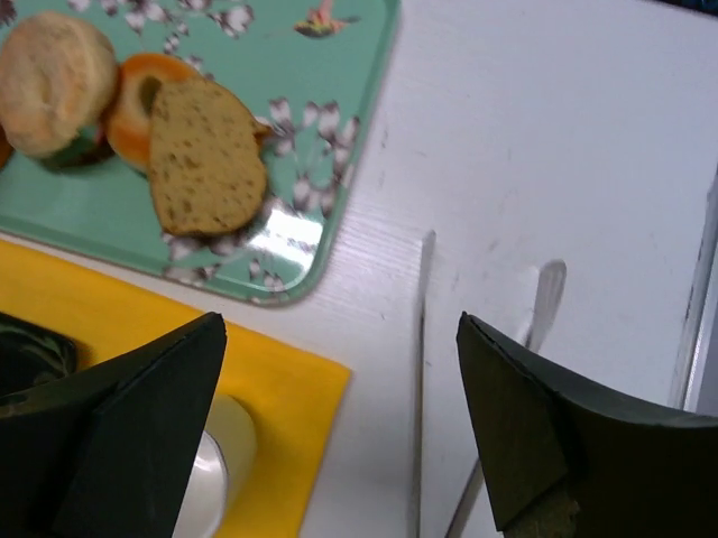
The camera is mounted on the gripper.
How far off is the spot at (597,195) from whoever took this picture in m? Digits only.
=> 0.367
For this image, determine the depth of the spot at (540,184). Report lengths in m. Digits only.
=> 0.368
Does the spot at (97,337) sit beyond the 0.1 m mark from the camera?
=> yes
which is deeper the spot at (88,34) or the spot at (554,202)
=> spot at (554,202)
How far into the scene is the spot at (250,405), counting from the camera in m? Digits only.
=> 0.337
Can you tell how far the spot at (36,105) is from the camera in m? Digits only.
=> 0.319
